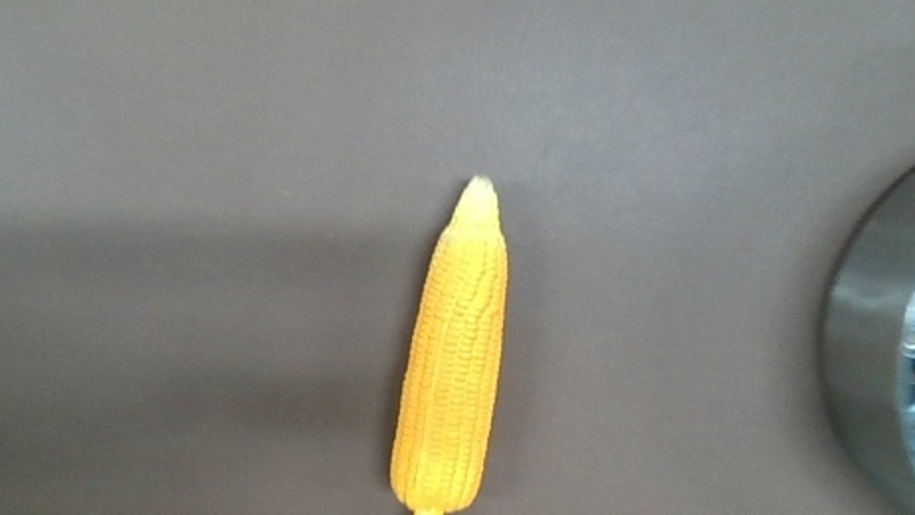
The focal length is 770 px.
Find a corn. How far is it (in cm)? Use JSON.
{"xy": [454, 363], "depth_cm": 38.3}
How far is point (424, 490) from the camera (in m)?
0.398
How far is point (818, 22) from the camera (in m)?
0.392
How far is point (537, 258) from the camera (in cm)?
41.6
